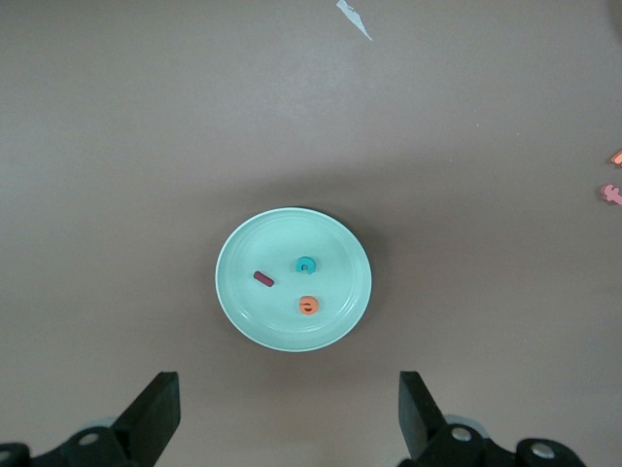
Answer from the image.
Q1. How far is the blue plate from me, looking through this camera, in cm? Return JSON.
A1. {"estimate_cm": 48.3}

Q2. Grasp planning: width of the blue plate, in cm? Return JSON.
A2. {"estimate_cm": 19.7}

